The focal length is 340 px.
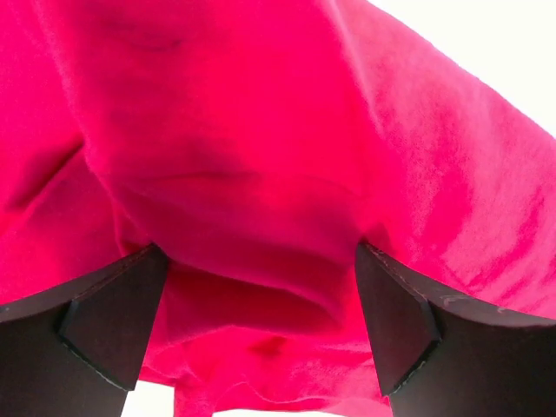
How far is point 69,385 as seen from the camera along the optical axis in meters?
0.081

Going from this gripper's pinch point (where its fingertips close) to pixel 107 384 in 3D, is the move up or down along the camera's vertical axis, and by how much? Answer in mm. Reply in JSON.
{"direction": "down", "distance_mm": 33}

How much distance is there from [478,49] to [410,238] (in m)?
0.072

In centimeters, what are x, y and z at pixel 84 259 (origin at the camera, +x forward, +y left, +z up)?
(13.9, 7.7, -1.9)

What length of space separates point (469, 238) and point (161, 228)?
131 mm

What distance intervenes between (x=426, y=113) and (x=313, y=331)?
10.1 centimetres

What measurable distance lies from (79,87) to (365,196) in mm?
102

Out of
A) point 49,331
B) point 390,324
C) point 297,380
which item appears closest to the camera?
point 49,331

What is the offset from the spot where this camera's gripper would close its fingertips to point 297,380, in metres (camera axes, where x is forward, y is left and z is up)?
(0.036, -0.020, -0.075)

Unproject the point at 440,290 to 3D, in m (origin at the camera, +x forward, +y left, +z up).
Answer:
(0.090, -0.045, -0.021)

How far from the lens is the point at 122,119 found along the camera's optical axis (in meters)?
0.108

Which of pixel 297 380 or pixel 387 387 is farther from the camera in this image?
pixel 297 380

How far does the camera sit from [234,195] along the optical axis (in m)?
0.121

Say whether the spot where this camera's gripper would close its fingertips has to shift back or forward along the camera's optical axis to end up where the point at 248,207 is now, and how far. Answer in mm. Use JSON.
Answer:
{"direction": "back", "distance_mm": 26}

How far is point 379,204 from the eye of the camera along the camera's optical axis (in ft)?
0.422

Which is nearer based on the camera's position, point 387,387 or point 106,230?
point 387,387

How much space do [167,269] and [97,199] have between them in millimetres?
40

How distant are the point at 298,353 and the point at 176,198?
11.2cm

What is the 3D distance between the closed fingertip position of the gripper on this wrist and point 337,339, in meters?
0.054

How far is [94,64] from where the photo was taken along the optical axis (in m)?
0.100

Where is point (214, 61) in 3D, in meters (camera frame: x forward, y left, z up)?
(0.105, 0.018, 0.046)

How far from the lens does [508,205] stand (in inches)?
5.86

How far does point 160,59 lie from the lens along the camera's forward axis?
103 millimetres

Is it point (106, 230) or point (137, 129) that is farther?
point (106, 230)

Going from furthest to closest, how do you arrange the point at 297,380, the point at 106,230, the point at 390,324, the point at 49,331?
1. the point at 297,380
2. the point at 106,230
3. the point at 390,324
4. the point at 49,331

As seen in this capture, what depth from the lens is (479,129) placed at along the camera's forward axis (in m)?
0.128

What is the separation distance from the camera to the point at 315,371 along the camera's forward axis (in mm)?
187
